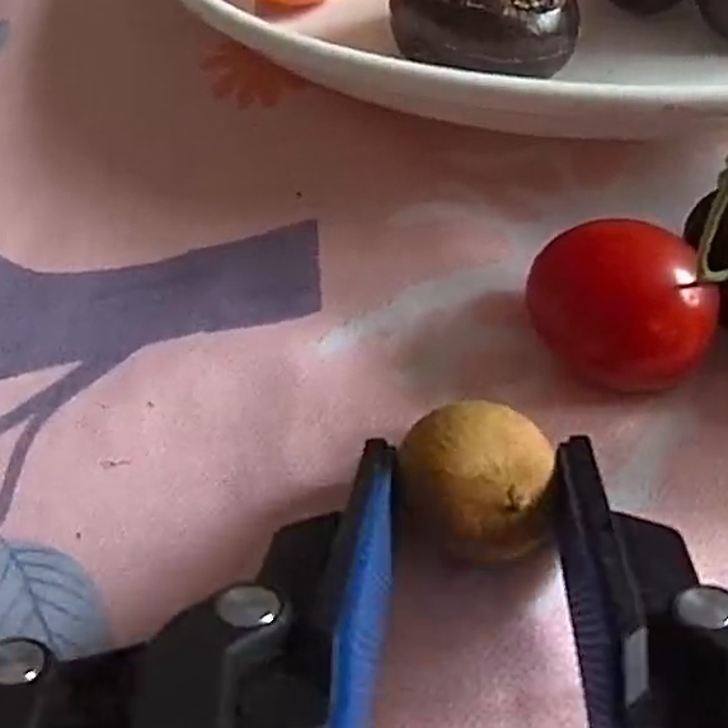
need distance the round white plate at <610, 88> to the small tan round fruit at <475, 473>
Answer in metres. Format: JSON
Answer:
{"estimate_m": 0.068}
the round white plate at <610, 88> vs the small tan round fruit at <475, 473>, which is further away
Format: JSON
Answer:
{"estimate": "round white plate"}
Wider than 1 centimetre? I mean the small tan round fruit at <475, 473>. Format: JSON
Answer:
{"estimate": true}
